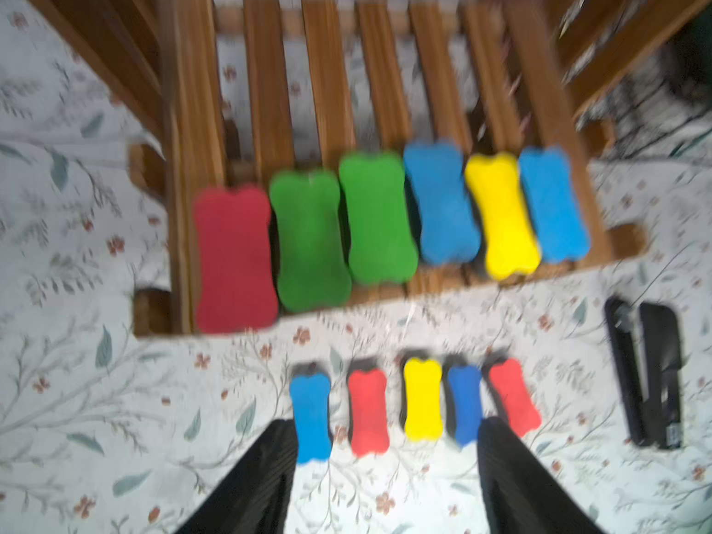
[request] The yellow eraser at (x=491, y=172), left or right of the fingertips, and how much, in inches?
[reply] I'd say 2.6 inches to the right.
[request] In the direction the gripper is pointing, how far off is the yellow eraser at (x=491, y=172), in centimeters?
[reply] Roughly 12.6 centimeters.
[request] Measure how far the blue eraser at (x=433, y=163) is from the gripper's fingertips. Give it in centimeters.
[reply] 13.6 centimeters from the fingertips.
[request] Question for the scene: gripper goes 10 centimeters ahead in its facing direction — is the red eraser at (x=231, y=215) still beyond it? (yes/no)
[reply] no
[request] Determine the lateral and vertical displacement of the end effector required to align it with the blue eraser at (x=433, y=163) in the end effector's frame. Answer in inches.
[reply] Move 1.2 inches to the right and 2.1 inches up.
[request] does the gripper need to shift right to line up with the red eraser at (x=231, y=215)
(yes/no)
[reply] no
